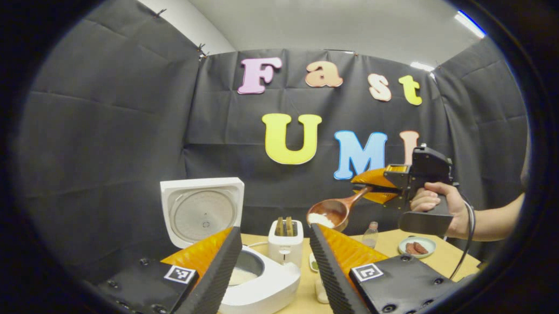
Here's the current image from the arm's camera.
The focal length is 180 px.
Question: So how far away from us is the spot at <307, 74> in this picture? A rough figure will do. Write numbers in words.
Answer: One hundred six centimetres.

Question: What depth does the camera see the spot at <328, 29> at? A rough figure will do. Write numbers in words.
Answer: One hundred seventy centimetres.

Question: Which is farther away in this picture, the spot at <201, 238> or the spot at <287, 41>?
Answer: The spot at <287, 41>.

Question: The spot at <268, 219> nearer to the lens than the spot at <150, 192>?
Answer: Nope.

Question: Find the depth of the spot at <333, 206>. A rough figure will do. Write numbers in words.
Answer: Thirty centimetres.

